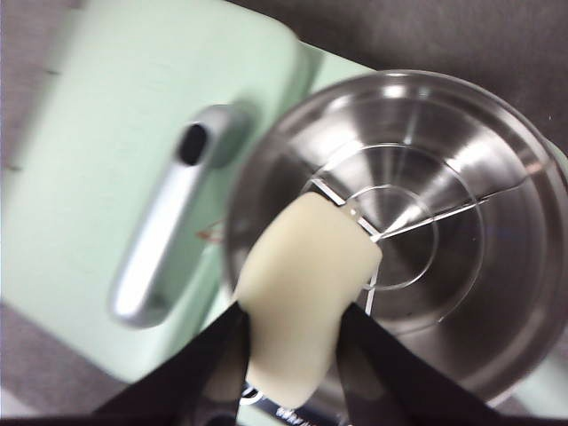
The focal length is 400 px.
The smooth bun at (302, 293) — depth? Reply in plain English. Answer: Looking through the camera, the smooth bun at (302, 293) is about 11.2 centimeters away.
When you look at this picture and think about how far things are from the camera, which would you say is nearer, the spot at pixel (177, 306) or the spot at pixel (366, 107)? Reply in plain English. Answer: Of the spot at pixel (177, 306) and the spot at pixel (366, 107), the one in front from the camera's view is the spot at pixel (366, 107).
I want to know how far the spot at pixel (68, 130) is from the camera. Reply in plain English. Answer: The spot at pixel (68, 130) lies at roughly 27.4 centimeters from the camera.
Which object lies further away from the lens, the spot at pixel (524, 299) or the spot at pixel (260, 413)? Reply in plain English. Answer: From the camera's viewpoint, the farther of the spot at pixel (524, 299) and the spot at pixel (260, 413) is the spot at pixel (260, 413).
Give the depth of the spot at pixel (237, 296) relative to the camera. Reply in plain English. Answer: The depth of the spot at pixel (237, 296) is 11.5 centimeters.
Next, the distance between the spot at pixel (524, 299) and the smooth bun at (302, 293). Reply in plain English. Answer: A straight line from the spot at pixel (524, 299) to the smooth bun at (302, 293) would be 12.2 centimeters long.
